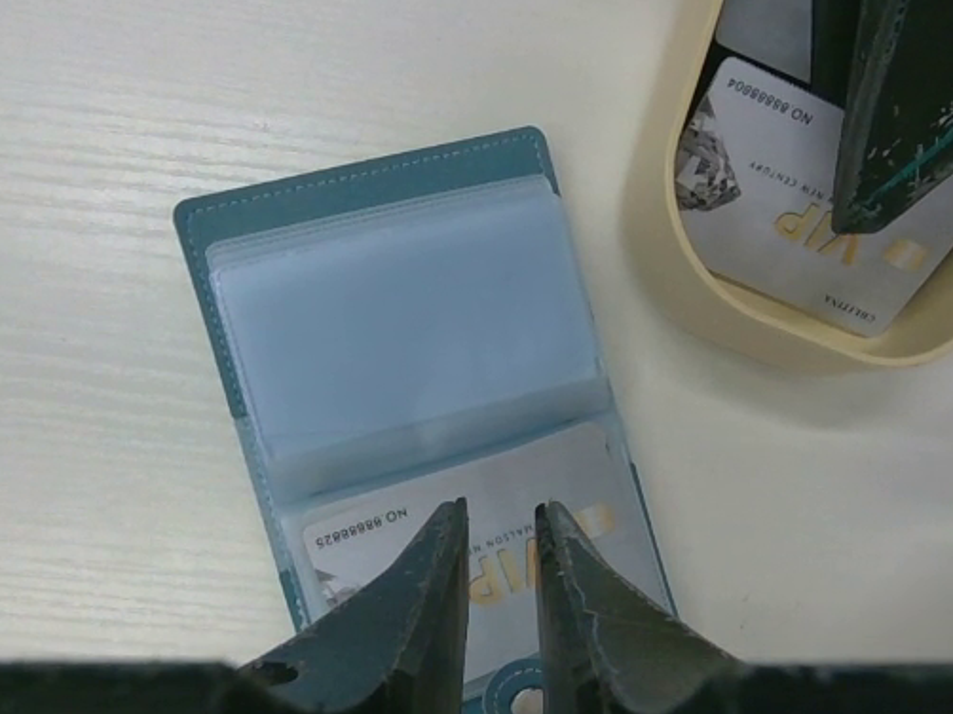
**Judging by the picture, is the gripper right of the pale VIP card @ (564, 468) or left of it?**
Left

**in this photo, which way does the tan tray @ (739, 318) have to slide to end up at the card holder @ (386, 270): right or left?**
Left

**To put the card holder @ (386, 270) at the pale VIP card, which way in the frame must it move? Answer with up or down.**
Down

**Determine whether a 22 mm forward translation of the gripper moves the fingertips beyond the point level with the pale VIP card. (yes/no)**
No

**The pale VIP card is the goal: which vertical direction on screen gets the tan tray @ (739, 318) there?**
Down

